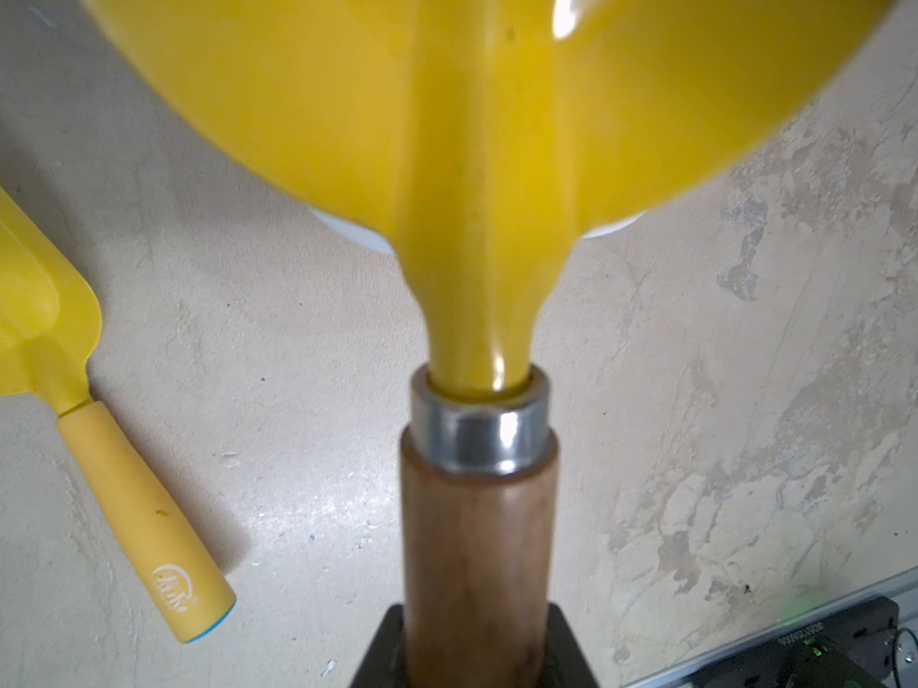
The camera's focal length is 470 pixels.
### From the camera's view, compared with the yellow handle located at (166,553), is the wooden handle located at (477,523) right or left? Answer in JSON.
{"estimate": "right"}

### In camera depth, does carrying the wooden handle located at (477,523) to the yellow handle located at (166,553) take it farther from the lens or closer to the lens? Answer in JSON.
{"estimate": "farther"}

